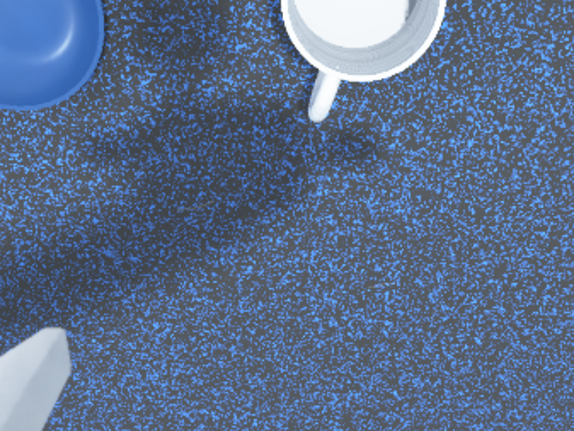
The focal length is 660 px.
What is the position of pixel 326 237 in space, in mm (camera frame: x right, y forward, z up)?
(29, 483, -16)

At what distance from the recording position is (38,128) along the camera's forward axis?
0.46 m

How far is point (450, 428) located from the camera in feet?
1.83

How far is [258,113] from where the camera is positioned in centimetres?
44.4

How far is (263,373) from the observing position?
0.54 m

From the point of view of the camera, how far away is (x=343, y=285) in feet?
1.64

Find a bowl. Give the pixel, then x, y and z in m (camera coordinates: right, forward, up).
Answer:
[4,9], at (-0.176, 0.417, 0.129)

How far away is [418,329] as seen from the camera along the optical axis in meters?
0.52

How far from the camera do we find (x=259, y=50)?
42.5 cm

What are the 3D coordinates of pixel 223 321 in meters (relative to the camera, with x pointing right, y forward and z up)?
(-0.048, 0.519, -0.081)

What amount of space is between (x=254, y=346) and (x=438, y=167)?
0.20 metres

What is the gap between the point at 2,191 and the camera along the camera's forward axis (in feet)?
1.57
